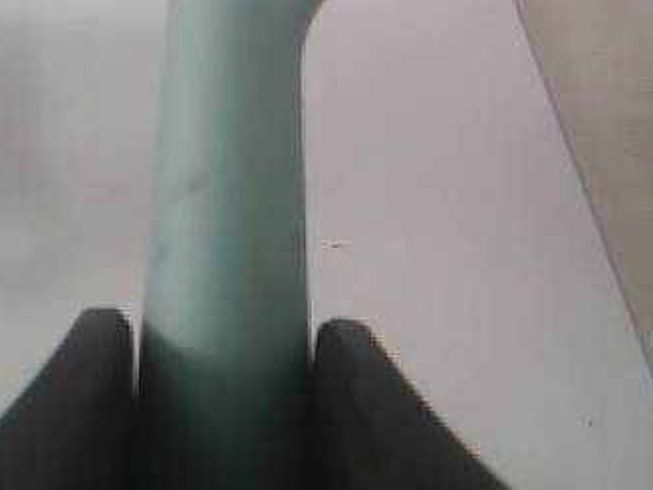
Is the surface at (185, 246) less than 20 centimetres away from where the picture was taken? Answer: Yes
Check if the surface at (310, 258) is closer to camera than the surface at (18, 463). Answer: No
Is the gap between the camera and the surface at (497, 6) smaller than 28 centimetres? Answer: No
I want to know how far the surface at (384, 167) is from the camera. (Unit: centimeters) Round it. Answer: 46 centimetres
Is the surface at (489, 76) less than 100 centimetres out from the lens? Answer: Yes
What's the straight distance from the surface at (310, 258) over to the surface at (372, 429) in centimeters? Round it. Answer: 34 centimetres
Calculate the distance from the surface at (18, 463) to the surface at (497, 6). (Unit: centimeters) Round it. Answer: 47 centimetres
Please tell me the depth of the surface at (372, 429) as seen from the camera. (Unit: centimeters) Round it. Answer: 9 centimetres
